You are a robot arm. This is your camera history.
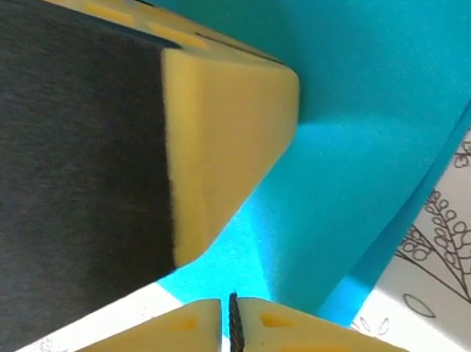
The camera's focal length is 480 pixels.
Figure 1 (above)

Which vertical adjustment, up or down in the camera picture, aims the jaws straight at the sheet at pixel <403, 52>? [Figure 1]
Up

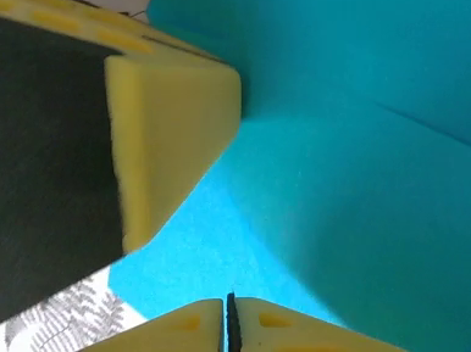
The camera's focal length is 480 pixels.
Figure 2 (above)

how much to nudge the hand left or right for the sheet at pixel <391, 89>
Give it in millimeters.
Right 30 millimetres

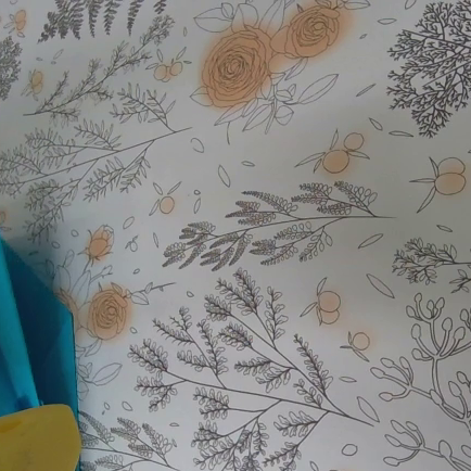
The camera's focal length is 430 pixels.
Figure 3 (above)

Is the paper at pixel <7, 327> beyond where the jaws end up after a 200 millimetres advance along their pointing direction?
No

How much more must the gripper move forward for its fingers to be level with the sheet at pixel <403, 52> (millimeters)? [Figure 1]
13 millimetres

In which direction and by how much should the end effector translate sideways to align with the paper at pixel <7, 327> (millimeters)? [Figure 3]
Left 138 millimetres

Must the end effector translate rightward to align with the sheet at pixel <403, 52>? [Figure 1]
Yes

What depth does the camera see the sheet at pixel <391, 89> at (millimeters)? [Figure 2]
87 millimetres

